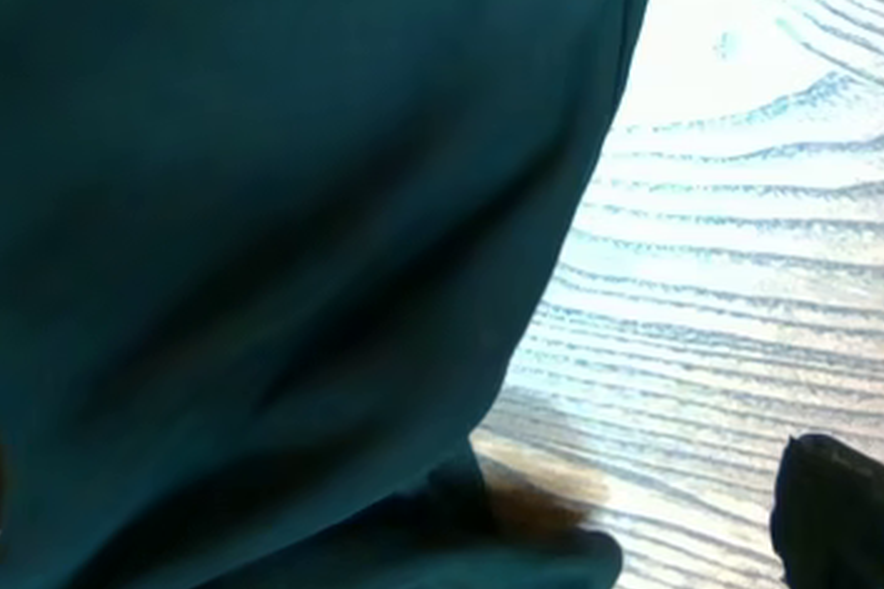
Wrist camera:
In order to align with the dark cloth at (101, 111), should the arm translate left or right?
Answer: left
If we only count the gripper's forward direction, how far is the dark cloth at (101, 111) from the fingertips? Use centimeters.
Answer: approx. 10.8 cm
